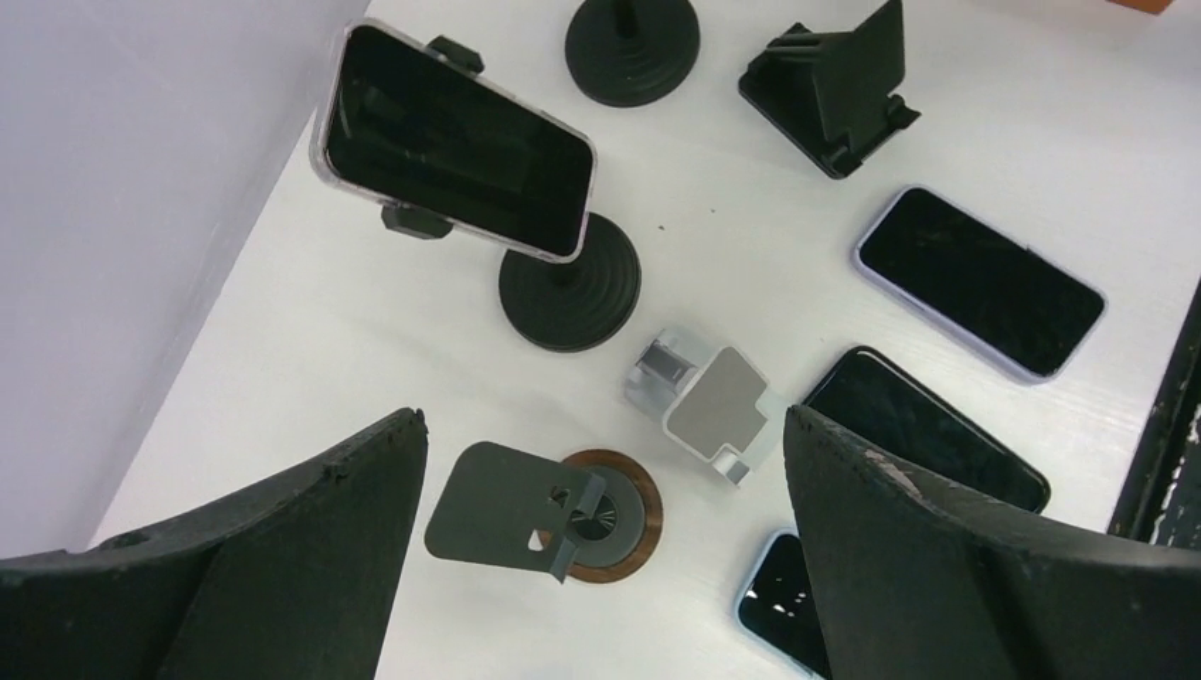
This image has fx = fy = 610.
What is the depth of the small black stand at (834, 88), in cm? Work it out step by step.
True size ≈ 10.1 cm
Edges: (782, 131), (902, 32)
Apparent size = sqrt((902 - 782)^2 + (131 - 32)^2) = 156 px
Depth = focal length * true size / apparent size = 610 * 10.1 / 156 = 39.5 cm
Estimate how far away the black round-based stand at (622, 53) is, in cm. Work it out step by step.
True size ≈ 10.8 cm
Edges: (565, 53), (697, 53)
Apparent size = 697 - 565 = 132 px
Depth = focal length * true size / apparent size = 610 * 10.8 / 132 = 49.9 cm
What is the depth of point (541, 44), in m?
0.528
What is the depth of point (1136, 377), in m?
0.388
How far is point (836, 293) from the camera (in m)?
0.437
